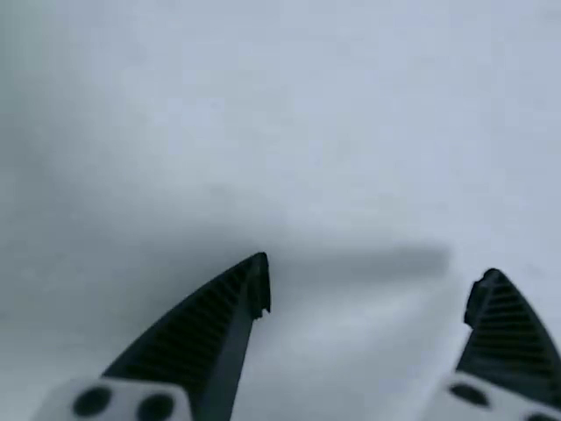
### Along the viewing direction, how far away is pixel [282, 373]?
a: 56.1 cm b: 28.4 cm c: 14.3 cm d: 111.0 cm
c

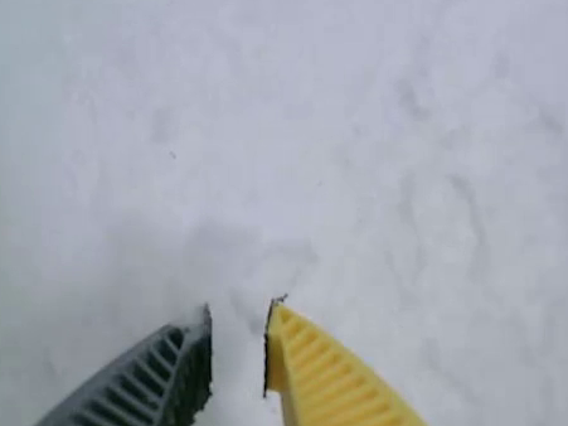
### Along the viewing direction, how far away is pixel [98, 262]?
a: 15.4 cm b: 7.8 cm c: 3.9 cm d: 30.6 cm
a

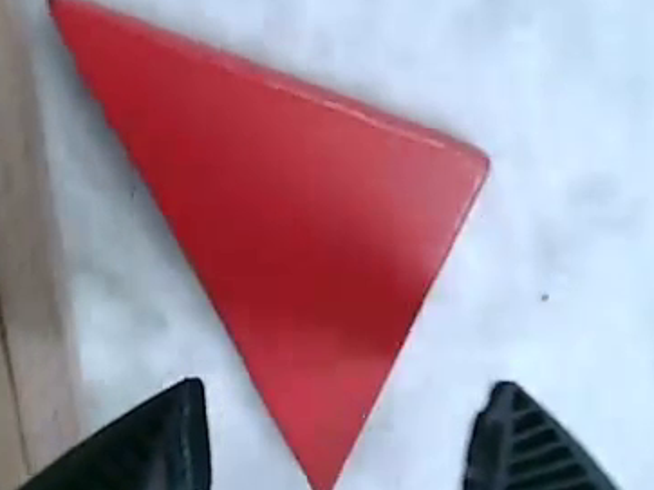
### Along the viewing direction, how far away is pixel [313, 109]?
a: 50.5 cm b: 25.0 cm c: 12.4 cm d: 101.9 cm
c

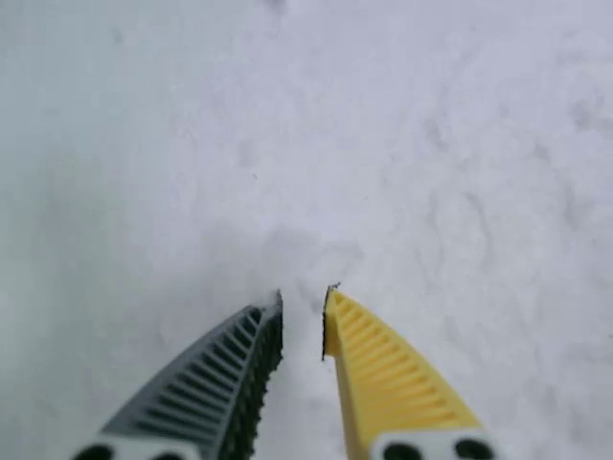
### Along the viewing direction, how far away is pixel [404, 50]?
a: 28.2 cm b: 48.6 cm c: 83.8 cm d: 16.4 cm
d

